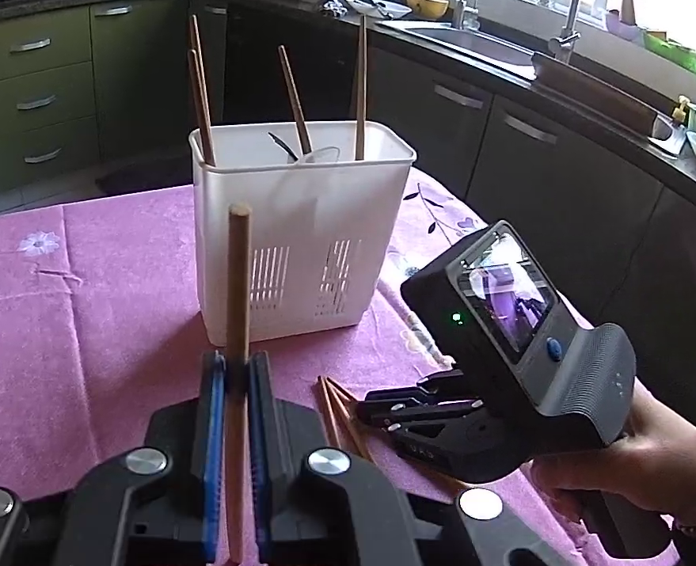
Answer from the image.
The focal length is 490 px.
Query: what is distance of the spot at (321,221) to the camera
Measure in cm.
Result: 31.9 cm
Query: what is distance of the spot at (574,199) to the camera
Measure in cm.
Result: 91.1 cm
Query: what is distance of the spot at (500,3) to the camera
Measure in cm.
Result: 134.9 cm
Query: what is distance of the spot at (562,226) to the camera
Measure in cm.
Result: 95.6 cm
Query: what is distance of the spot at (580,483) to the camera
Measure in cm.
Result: 20.2 cm
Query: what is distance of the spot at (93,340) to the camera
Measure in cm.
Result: 34.3 cm
